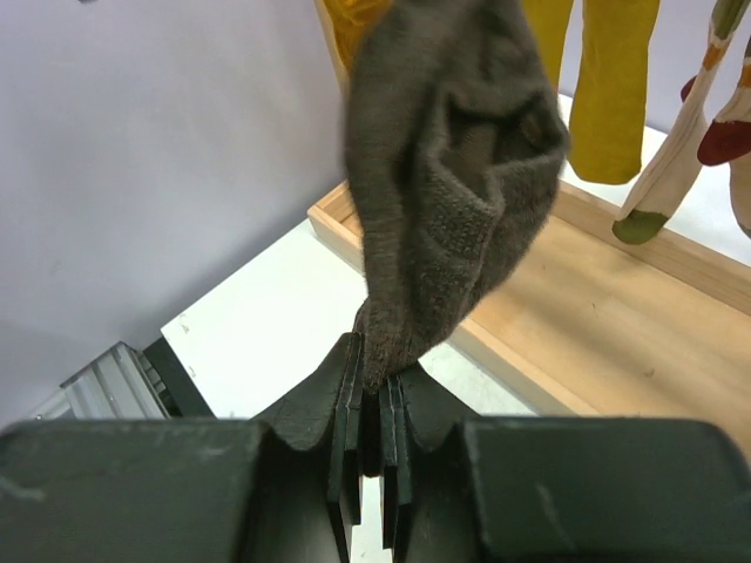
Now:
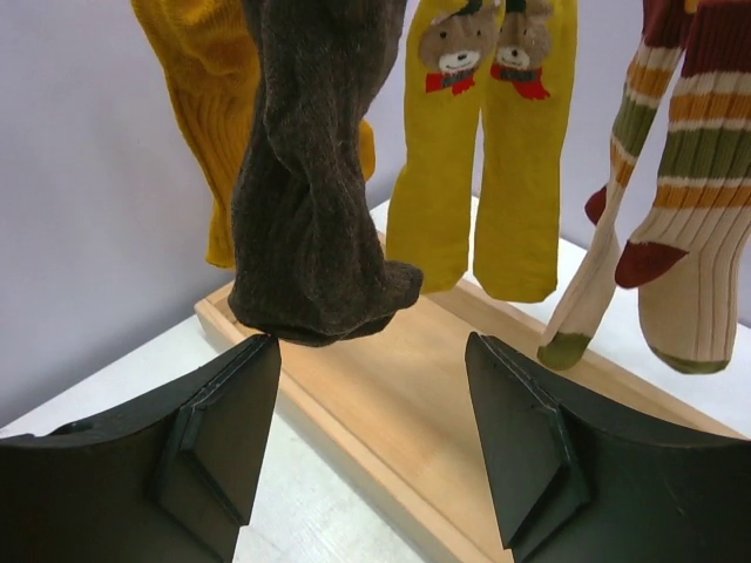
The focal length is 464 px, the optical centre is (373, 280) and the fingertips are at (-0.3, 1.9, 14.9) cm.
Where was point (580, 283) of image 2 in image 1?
[657, 165]
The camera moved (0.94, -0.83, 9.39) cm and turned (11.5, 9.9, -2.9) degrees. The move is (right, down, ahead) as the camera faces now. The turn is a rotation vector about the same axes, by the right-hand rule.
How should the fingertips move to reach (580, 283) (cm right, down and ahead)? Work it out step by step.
In image 1: (657, 165)
Lens distortion: small, but the parallax is too slight for a reliable depth
Depth ≈ 35.9 cm
Right of the camera ≈ 16.2 cm
Down from the camera ≈ 0.3 cm
From the fingertips = (right, down, depth) - fingertips = (16.2, 0.3, 35.9) - (-0.3, 1.9, 14.9) = (16.5, -1.6, 21.0) cm
Between the fingers? no
